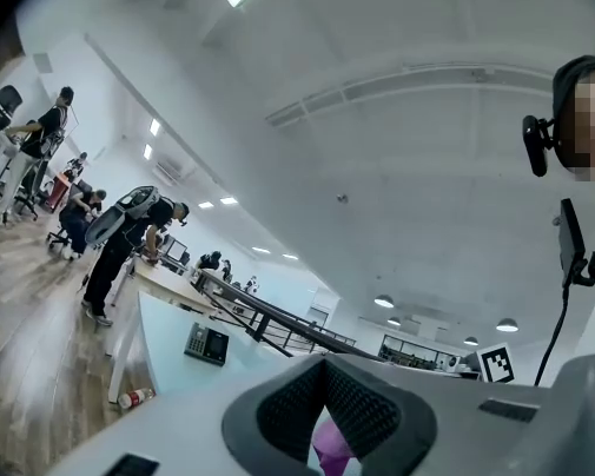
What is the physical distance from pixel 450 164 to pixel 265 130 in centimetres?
291.1

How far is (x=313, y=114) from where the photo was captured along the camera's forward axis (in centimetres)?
238.9

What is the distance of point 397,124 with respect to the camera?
2.013m

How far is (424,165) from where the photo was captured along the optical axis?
2.216 meters

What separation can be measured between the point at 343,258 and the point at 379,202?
226.8cm

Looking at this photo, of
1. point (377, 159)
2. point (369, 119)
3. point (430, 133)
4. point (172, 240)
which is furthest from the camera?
point (172, 240)

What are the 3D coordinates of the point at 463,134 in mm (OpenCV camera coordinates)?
(2037, -1432, 1561)

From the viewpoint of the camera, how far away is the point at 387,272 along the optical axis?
460.5 centimetres

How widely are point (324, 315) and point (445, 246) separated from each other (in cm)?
400.0

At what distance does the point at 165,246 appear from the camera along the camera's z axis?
12.964 ft

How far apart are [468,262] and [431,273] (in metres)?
1.012

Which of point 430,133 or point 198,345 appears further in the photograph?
point 430,133

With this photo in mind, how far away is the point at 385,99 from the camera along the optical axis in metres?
1.846

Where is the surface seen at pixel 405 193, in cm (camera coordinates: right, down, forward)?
(186.6, -83.0, 275.9)

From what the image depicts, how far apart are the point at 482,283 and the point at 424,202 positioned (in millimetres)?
2872

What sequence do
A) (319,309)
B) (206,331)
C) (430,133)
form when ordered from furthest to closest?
(319,309) → (430,133) → (206,331)

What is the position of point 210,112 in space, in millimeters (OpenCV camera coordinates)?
(-1235, -1737, 2176)

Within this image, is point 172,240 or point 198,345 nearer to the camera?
point 198,345

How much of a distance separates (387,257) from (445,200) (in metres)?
2.192

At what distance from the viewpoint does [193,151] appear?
215.3cm

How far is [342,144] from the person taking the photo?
2.733m

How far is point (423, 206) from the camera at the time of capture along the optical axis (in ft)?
8.900

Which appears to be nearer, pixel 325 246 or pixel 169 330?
pixel 169 330
